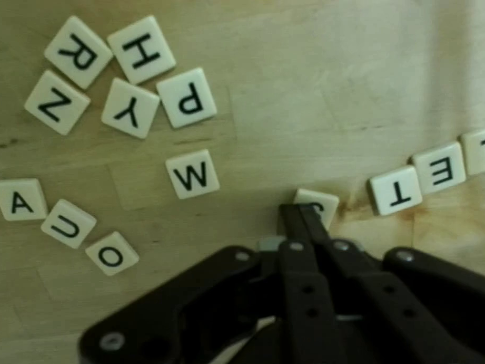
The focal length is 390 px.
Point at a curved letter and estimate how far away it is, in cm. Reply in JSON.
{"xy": [329, 203], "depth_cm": 17.3}
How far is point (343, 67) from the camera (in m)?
0.15
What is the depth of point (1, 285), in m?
0.19
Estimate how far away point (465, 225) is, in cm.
17.9
